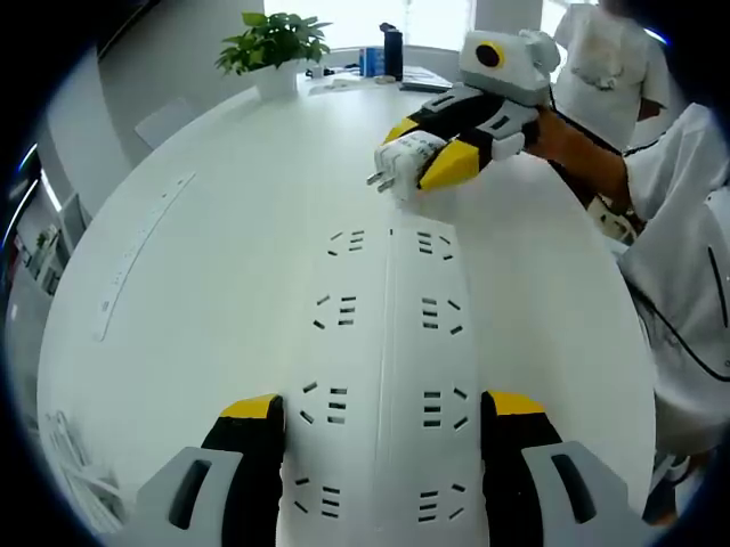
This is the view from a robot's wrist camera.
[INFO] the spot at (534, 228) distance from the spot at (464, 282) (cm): 13.1
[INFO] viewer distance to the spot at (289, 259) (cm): 17.8
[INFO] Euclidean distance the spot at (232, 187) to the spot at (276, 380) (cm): 24.8
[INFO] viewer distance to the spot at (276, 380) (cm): 12.8
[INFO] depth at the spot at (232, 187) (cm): 24.8
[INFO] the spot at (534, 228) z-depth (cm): 19.4
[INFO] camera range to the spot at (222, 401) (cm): 11.8
